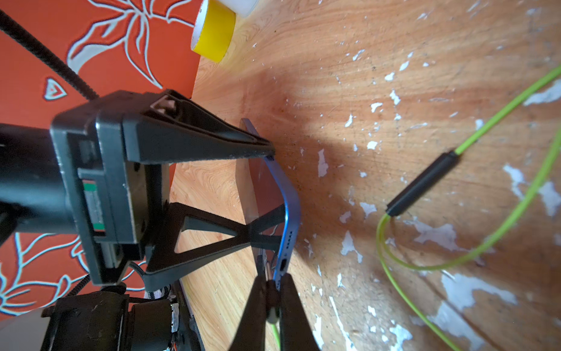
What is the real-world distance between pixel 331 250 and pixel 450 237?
63 mm

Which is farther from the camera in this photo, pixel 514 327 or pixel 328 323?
pixel 328 323

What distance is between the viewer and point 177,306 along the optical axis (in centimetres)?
31.3

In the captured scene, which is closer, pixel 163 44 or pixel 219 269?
pixel 219 269

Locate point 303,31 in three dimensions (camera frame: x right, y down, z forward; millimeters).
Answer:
(22, -131, 195)

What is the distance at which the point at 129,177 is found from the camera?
97 mm

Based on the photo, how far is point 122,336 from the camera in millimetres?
257

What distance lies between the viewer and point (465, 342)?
0.082m

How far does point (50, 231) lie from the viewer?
0.113 meters

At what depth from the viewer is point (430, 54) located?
0.349 ft

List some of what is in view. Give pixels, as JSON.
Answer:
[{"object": "yellow-green cable", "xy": [492, 238]}]

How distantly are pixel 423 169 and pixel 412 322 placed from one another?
6.5 cm

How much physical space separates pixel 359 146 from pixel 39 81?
624 millimetres

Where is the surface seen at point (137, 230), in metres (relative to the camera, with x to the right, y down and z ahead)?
(-0.080, 0.029, 0.111)

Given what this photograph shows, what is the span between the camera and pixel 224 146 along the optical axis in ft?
0.353

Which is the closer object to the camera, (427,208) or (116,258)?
(427,208)

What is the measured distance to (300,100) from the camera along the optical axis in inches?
7.17

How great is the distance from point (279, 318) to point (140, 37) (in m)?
0.637
